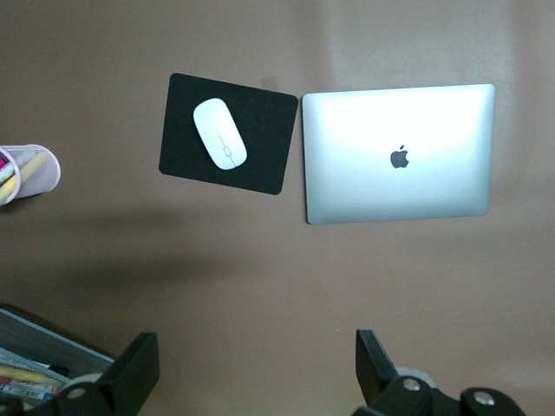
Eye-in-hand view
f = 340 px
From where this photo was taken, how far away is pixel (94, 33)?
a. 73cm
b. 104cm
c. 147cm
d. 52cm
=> d. 52cm
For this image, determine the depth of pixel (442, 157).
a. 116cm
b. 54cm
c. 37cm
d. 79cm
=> b. 54cm
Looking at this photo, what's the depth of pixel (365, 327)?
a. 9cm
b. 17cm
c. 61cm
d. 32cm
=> c. 61cm
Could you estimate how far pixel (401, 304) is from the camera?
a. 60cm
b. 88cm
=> a. 60cm
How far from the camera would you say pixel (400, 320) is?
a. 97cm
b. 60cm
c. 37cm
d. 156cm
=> b. 60cm
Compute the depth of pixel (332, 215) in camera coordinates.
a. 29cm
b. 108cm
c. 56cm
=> c. 56cm
